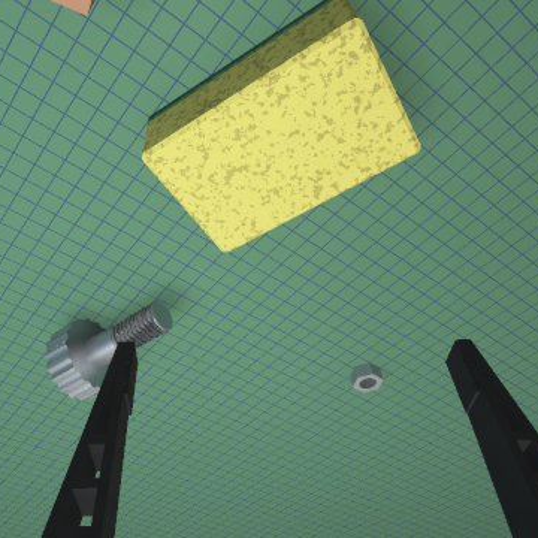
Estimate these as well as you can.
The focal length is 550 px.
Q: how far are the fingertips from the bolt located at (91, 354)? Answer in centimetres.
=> 21.9
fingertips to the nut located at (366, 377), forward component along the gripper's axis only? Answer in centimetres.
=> 14.6
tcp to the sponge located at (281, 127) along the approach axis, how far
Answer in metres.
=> 0.121
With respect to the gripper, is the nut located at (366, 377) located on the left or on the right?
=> right
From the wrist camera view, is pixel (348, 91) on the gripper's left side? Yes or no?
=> No.
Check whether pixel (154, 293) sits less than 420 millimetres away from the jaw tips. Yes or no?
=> Yes.
